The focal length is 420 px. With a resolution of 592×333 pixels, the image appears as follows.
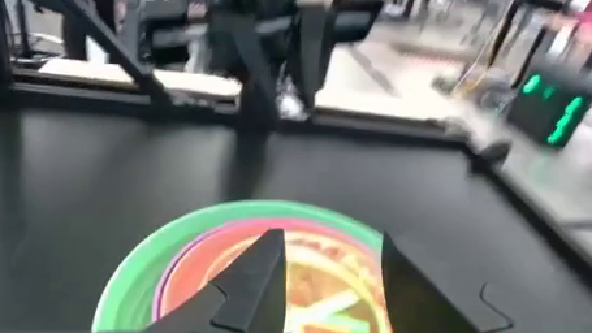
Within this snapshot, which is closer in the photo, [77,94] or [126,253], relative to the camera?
[126,253]

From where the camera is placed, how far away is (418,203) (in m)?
0.55

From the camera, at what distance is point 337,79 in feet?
11.15

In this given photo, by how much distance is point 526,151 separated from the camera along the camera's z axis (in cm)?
296.4

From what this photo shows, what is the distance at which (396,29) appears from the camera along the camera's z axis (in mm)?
5122

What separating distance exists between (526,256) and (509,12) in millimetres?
3803

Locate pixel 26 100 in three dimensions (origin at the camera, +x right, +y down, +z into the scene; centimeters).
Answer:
(-36.3, -8.9, 56.4)

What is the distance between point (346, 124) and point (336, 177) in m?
0.15

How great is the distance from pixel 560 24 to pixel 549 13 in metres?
0.17

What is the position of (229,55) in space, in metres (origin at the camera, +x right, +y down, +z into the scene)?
(-0.046, -0.077, 0.294)

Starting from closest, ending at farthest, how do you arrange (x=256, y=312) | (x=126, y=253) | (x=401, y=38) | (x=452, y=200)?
(x=256, y=312)
(x=126, y=253)
(x=452, y=200)
(x=401, y=38)

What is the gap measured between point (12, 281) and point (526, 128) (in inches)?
139.09

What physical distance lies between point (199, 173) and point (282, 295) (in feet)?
1.40

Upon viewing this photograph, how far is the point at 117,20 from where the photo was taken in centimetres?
187.8

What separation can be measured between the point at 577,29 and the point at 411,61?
4.859 ft

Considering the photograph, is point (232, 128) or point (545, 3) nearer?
point (232, 128)

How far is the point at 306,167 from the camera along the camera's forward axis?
0.57m

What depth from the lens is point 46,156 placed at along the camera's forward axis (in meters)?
0.47

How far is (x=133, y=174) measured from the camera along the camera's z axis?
1.559ft

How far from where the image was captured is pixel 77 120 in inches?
21.81

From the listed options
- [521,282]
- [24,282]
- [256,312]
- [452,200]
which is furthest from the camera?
[452,200]

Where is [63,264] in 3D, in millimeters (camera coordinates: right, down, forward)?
(-195, 82, 347)

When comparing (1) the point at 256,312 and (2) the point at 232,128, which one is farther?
(2) the point at 232,128
